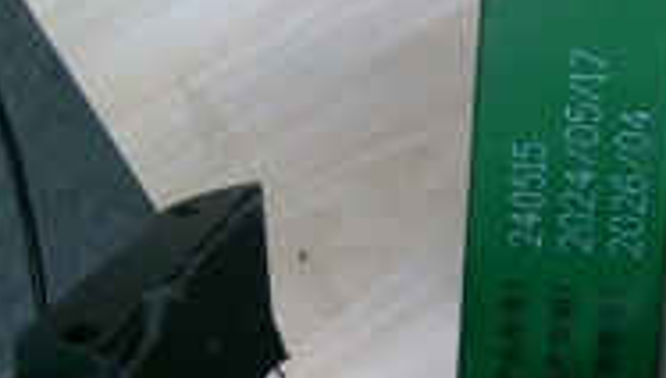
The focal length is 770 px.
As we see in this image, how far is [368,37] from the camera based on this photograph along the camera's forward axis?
24.3cm

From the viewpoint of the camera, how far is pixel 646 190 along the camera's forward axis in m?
0.093

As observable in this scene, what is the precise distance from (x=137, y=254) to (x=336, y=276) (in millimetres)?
173

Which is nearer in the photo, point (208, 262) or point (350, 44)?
point (208, 262)

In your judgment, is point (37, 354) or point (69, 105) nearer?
point (37, 354)

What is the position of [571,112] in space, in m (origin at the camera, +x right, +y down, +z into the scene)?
(0.030, -0.010, 0.095)

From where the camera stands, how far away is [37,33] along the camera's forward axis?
38.67 inches

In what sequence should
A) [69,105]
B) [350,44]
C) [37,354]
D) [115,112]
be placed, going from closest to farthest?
1. [37,354]
2. [350,44]
3. [115,112]
4. [69,105]

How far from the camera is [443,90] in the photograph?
0.239 m

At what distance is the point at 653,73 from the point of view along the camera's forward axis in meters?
0.091

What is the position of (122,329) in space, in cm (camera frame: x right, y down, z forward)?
(-1.8, 1.2, 7.3)

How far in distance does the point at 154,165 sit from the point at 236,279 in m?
0.183

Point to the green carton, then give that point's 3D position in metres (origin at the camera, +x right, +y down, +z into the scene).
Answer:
(571,297), at (0.031, 0.014, 0.098)

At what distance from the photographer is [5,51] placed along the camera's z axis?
99.7cm

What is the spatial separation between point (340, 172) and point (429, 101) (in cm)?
3.7

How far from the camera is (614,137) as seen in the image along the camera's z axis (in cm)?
9.3

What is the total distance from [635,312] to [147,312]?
5.9 cm

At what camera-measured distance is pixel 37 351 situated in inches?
2.79
